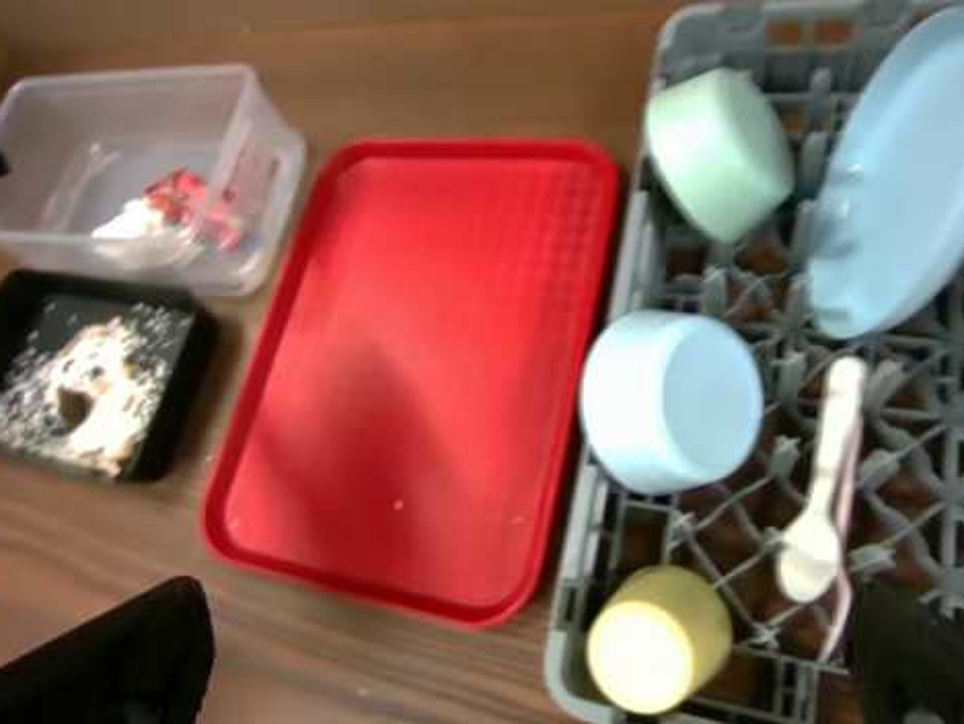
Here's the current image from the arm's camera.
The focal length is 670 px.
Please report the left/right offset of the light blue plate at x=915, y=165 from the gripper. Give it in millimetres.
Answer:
232 mm right or so.
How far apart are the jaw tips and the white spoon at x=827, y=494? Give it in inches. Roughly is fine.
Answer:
14 in away.
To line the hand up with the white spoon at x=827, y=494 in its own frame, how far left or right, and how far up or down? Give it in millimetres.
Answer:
Shift 183 mm right and 170 mm down.
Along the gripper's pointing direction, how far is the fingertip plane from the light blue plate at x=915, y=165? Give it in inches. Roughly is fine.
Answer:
14 in ahead.
